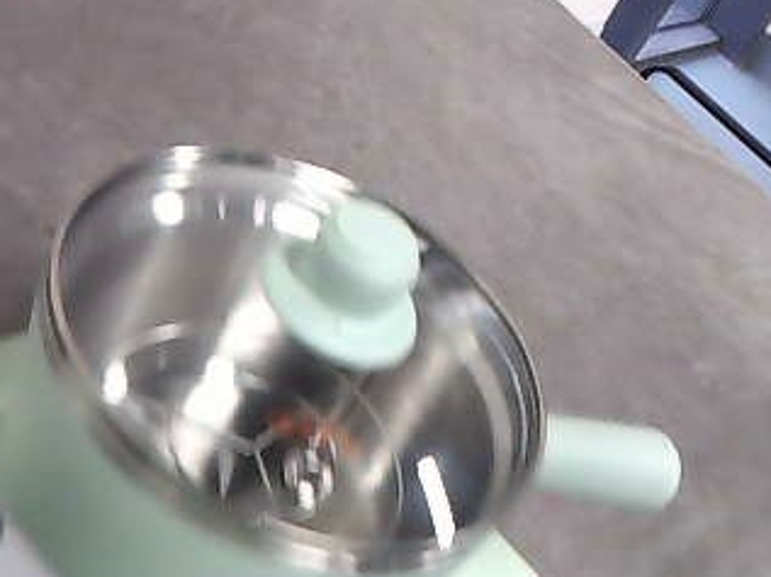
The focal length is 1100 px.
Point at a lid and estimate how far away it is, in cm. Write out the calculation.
Location: (285, 354)
Edge pixels: (88, 200), (489, 521)
Size in the image = √((489 − 88)² + (521 − 200)²) = 514 px
True size ≈ 15.3 cm
Depth = focal length × true size / size in the image = 1100 × 15.3 / 514 = 32.7 cm
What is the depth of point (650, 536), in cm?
58.1
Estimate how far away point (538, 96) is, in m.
0.848
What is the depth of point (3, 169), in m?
0.529
